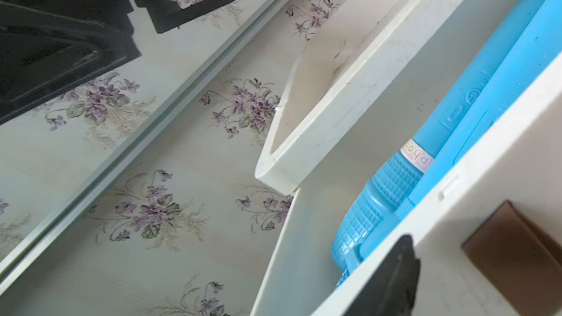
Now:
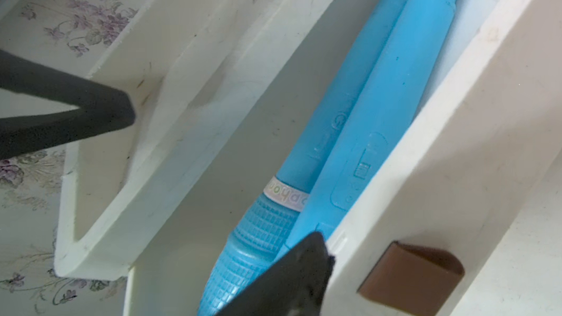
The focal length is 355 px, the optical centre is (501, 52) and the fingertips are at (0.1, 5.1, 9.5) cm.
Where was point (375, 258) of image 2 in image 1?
[485, 214]
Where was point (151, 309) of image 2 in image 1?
[301, 234]
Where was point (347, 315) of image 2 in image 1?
[447, 273]
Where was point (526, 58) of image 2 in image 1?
out of view
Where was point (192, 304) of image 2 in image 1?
[329, 238]
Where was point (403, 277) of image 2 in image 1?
[512, 253]
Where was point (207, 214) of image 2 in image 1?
[354, 161]
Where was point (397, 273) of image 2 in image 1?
[506, 242]
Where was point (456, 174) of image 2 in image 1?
out of view
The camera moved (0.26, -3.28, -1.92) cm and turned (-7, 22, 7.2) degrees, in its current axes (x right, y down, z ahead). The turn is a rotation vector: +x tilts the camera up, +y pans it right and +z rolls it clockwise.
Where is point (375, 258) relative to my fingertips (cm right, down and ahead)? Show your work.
Match in image 1: (485, 214)
Lens distortion: small
Corrected for the turn = (485, 214) rotated by (7, -22, -7.2) degrees = (363, 184)
Parallax in y = 184 - 258 = -74 px
Pixels from centre = 184 - 52 = 132 px
Depth = (focal length * move down - pixels from centre * move ahead) / parallax = (355 * (-3.28) - 132 * (-1.92)) / (-74) = (-1164.4 - (-253.44)) / (-74) = -910.96 / (-74) = 12.3 cm
Right of the camera: about -4.4 cm
Down from the camera: about 6.7 cm
Offset = (right, down, depth) - fingertips = (-4.4, 6.7, 12.3) - (0.1, 5.1, 9.5) = (-4.5, 1.6, 2.8) cm
Would closing now pinch that exact spot? no
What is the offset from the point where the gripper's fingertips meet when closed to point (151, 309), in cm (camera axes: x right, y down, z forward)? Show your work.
Match in image 1: (301, 234)
Lens distortion: small, but non-square pixels can throw off triangulation
Estimated depth: about 18.2 cm
Right of the camera: about -18.0 cm
Down from the camera: about 12.3 cm
Offset = (right, down, depth) - fingertips = (-18.0, 12.3, 18.2) - (0.1, 5.1, 9.5) = (-18.1, 7.2, 8.7) cm
Would closing now pinch that exact spot? no
